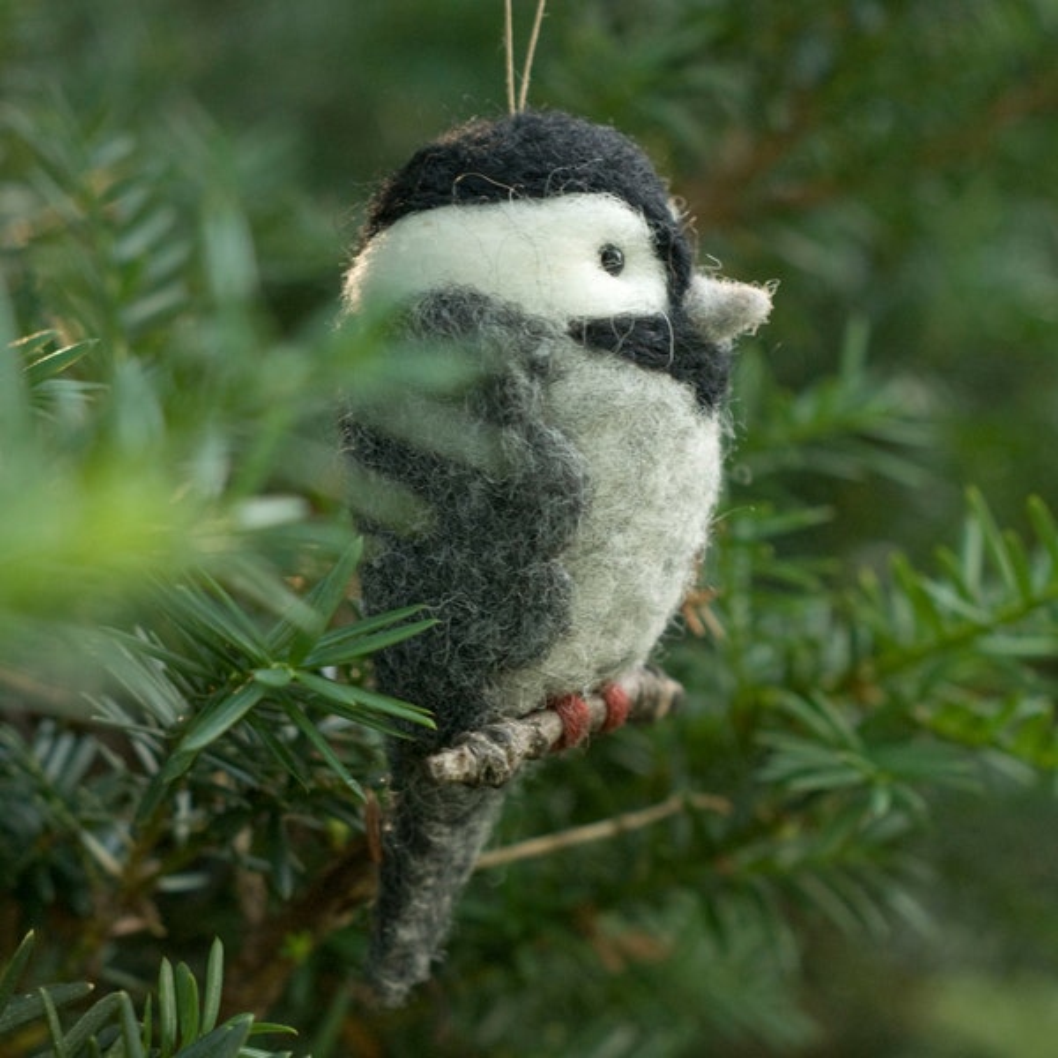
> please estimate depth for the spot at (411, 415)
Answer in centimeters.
24.4 centimeters
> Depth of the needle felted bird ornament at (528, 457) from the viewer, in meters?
0.239 meters
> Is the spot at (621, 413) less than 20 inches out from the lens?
yep
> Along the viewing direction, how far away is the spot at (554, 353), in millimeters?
243 millimeters
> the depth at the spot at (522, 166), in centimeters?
24.7 centimeters
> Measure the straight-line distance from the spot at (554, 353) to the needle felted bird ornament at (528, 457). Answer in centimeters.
1.4 centimeters
